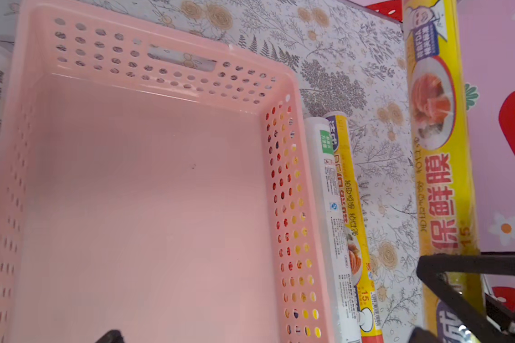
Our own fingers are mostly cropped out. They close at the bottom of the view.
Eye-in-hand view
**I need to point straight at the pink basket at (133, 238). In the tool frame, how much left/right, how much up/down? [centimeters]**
left: 13.1 and down: 9.7

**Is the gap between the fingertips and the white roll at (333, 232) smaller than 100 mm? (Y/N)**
N

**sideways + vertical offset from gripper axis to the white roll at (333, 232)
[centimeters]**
right: 7.0 and down: 13.4

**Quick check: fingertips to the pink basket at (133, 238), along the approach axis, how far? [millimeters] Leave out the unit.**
166

